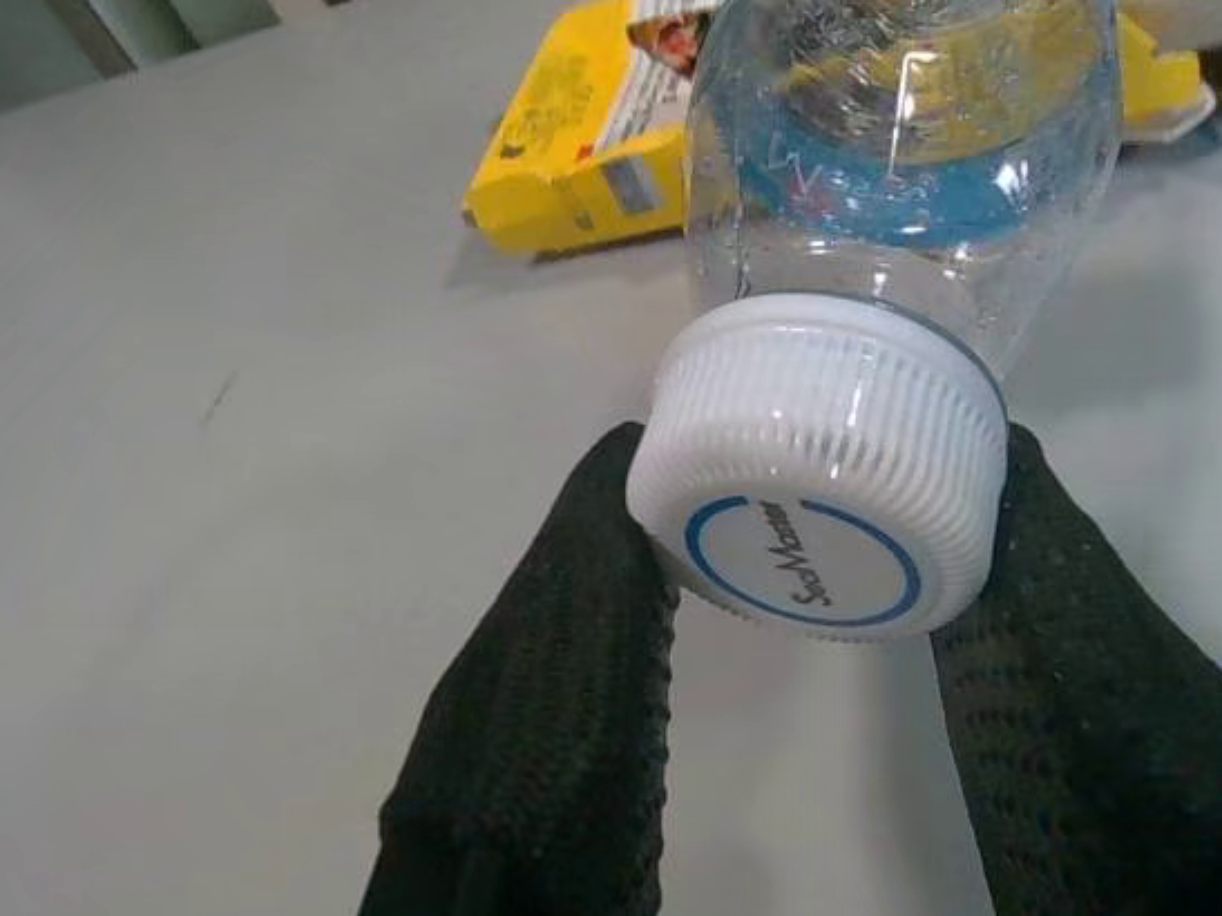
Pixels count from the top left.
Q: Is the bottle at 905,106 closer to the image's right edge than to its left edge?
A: yes
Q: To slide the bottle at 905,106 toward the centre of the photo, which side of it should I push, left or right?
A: right
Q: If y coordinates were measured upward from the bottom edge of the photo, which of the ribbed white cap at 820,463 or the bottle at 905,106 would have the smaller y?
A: the ribbed white cap
